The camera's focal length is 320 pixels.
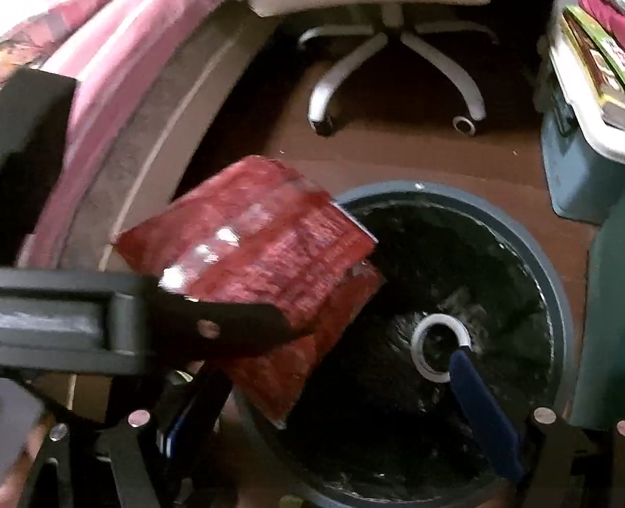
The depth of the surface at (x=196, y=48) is 498 millimetres.
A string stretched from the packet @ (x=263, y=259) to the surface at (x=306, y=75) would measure 866 millimetres.
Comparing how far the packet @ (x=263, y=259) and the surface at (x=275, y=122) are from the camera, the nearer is the packet @ (x=263, y=259).
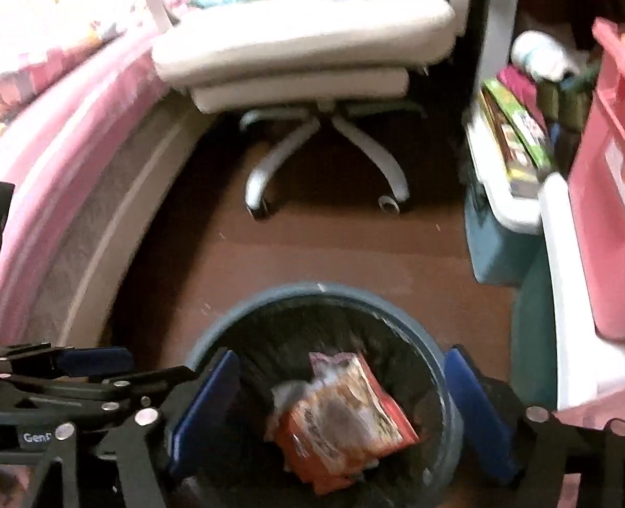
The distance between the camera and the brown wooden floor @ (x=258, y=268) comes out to 708 millimetres.
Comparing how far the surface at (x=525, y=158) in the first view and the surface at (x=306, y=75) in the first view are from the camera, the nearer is the surface at (x=525, y=158) in the first view.
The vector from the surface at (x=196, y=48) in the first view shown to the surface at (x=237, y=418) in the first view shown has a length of 707 millimetres.
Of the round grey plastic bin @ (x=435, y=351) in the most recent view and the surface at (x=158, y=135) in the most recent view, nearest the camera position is the round grey plastic bin @ (x=435, y=351) in the most recent view.
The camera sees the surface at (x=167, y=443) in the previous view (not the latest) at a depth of 65 millimetres.
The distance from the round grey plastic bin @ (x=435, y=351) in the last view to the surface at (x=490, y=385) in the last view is 205 millimetres.
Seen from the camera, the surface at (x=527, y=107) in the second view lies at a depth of 387 millimetres.
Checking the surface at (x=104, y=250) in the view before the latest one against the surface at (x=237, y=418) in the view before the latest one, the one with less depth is the surface at (x=104, y=250) in the view before the latest one.
